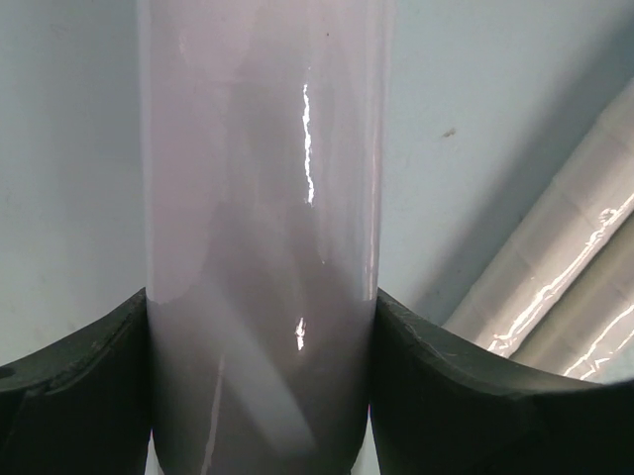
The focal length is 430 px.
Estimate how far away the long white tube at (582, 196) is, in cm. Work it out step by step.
Physical span ~ 2.7 cm
Edges: (556, 176), (619, 226)
Span in the image = sqrt((619 - 556)**2 + (226 - 176)**2) = 80 px
Depth = focal length * physical span / span in the image = 430 * 2.7 / 80 = 14.5 cm
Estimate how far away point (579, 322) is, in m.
0.16
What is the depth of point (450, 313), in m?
0.19
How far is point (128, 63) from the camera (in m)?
0.17
